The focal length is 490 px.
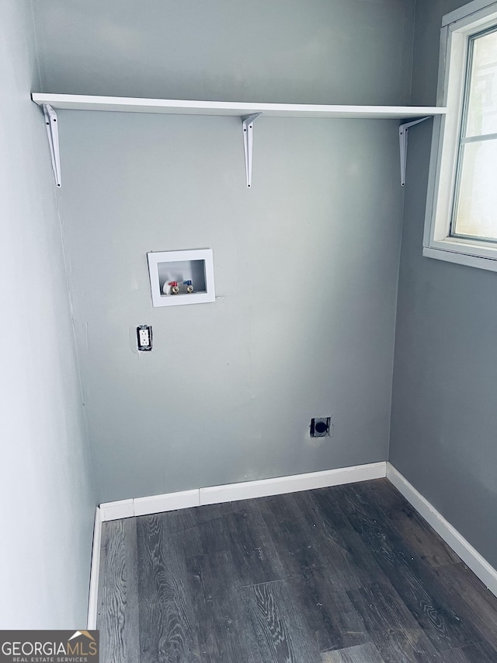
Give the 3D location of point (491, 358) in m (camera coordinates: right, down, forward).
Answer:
(0.94, 0.10, 1.90)

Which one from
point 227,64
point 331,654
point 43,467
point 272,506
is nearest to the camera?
point 43,467

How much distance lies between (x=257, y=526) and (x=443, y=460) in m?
0.92

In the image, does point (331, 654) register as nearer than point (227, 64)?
Yes

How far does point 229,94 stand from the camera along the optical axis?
209 cm

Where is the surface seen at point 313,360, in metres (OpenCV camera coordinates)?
(0.33, 0.15, 2.50)

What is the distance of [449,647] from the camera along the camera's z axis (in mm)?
1726

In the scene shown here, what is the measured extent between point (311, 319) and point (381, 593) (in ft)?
4.01

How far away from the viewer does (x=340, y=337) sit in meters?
2.51

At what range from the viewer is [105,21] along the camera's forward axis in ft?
6.26

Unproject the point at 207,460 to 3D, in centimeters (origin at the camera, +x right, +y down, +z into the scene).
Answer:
(-20, 65, 248)

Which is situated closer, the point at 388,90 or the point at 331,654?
the point at 331,654

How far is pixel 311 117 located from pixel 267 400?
134 centimetres

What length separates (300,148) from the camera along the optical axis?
223 centimetres

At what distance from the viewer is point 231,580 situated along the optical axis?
6.73ft

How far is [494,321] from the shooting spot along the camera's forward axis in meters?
1.87

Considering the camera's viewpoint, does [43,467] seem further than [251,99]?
No

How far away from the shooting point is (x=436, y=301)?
2.21 m

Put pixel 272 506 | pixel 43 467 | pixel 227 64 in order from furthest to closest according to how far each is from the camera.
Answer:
pixel 272 506 > pixel 227 64 > pixel 43 467

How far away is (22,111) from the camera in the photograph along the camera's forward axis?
138 centimetres

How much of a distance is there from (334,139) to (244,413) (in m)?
1.37

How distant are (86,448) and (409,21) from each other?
2393 millimetres

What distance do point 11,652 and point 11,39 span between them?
1.41 m
